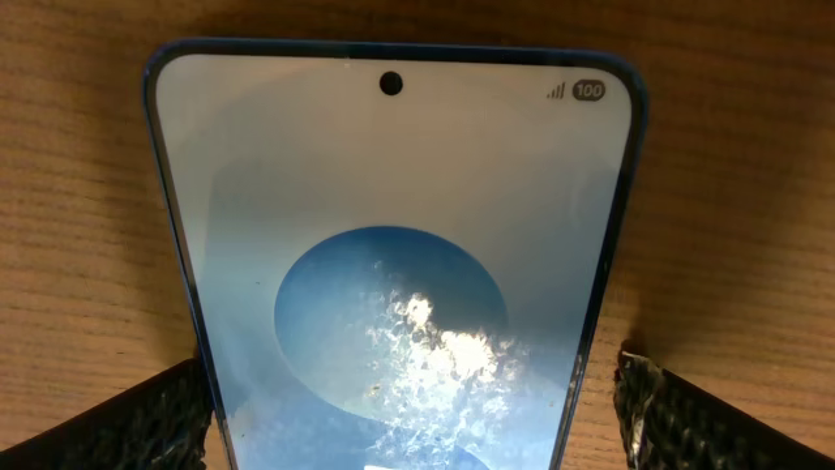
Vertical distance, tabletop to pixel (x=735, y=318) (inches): 0.0
